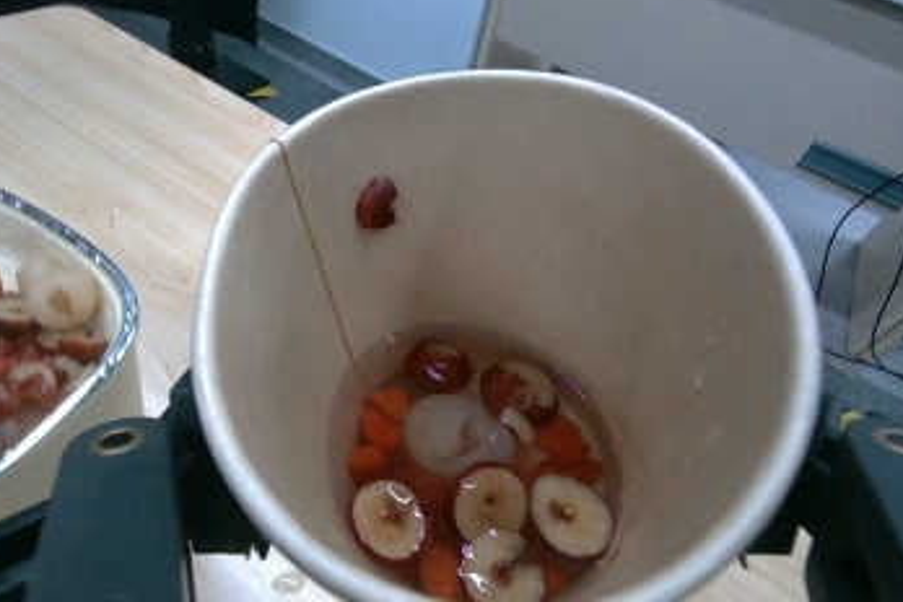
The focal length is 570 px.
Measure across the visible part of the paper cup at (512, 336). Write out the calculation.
Physical span ≈ 7.6 cm
Edge pixels: (198, 336), (816, 336)
Span in the image = 816 - 198 = 618 px
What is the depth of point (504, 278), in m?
0.14
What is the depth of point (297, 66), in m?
1.82
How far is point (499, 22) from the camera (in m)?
1.41
